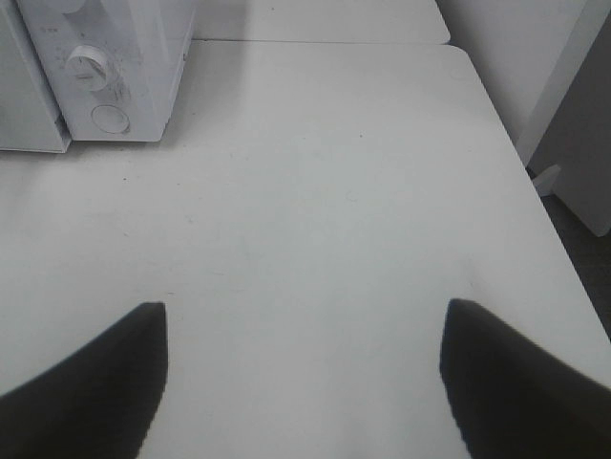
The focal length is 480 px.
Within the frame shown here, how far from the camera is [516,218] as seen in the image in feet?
1.59

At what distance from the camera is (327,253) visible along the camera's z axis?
443 millimetres

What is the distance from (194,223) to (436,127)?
12.28 inches

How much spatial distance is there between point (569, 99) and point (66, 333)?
1.34 meters

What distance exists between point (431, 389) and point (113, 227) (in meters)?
0.32

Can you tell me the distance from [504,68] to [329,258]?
0.38 m

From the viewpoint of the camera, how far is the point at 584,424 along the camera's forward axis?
68mm

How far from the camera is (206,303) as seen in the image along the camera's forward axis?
40.4cm

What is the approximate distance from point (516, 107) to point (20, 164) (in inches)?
22.78

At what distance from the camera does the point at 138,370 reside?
0.10m

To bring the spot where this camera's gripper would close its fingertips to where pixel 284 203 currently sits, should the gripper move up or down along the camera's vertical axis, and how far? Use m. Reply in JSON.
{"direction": "up", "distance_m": 0.040}

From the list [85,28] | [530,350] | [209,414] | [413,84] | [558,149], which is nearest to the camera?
[530,350]

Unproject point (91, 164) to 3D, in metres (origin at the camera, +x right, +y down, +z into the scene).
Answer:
(-0.227, -0.049, 0.510)

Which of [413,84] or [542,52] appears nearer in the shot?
[542,52]

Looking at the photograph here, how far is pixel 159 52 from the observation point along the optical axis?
49.7 cm

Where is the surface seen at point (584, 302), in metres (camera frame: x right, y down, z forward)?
(0.245, 0.080, 0.423)

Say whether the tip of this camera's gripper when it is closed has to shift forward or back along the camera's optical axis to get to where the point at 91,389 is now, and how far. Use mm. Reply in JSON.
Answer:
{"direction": "back", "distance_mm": 41}

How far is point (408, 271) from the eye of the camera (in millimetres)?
434

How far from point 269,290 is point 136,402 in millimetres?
316

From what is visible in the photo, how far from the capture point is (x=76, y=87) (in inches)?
18.12

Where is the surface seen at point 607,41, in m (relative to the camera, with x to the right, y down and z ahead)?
(0.728, -0.408, 1.158)

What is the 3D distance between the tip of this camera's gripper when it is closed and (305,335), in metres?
0.28

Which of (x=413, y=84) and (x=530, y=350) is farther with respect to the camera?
(x=413, y=84)

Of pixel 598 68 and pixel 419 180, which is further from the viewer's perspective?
pixel 598 68

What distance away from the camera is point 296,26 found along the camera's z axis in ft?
2.38

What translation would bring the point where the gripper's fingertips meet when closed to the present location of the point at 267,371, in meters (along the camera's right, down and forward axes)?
(-0.029, 0.091, 0.246)

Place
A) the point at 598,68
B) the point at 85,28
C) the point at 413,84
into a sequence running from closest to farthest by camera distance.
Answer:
the point at 85,28 → the point at 413,84 → the point at 598,68
